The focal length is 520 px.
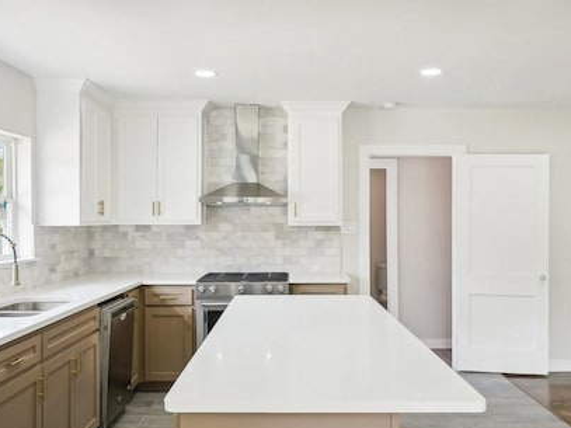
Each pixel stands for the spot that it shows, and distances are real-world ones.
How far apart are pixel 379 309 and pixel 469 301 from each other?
2.26 m

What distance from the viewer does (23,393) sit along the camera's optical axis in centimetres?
235

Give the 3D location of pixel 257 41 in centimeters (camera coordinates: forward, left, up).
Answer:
(301, 16, 97)

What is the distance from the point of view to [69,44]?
3.13 metres

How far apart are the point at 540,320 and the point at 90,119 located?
4142mm

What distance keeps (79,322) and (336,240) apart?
243cm

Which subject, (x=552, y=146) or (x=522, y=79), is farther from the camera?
(x=552, y=146)

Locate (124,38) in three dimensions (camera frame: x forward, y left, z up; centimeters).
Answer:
(302, 90, 98)

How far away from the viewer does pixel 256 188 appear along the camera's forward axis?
4.50m

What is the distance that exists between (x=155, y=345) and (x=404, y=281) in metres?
2.82

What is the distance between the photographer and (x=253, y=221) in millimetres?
4801

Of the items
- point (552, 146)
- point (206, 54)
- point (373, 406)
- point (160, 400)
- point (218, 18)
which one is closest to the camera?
point (373, 406)

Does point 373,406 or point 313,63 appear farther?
point 313,63

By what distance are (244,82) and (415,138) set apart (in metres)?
1.76

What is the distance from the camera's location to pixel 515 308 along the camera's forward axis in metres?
4.58

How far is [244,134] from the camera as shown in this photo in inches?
184

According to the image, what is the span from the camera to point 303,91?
4.17 m

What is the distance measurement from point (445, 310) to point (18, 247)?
13.8ft

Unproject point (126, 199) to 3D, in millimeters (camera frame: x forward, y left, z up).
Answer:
(4524, 1344, 116)

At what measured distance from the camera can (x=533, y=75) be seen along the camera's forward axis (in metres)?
3.66

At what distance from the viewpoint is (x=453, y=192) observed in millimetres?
4715

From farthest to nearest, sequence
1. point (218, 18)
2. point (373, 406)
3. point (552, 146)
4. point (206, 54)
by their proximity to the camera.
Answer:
point (552, 146)
point (206, 54)
point (218, 18)
point (373, 406)

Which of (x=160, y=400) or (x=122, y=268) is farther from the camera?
(x=122, y=268)
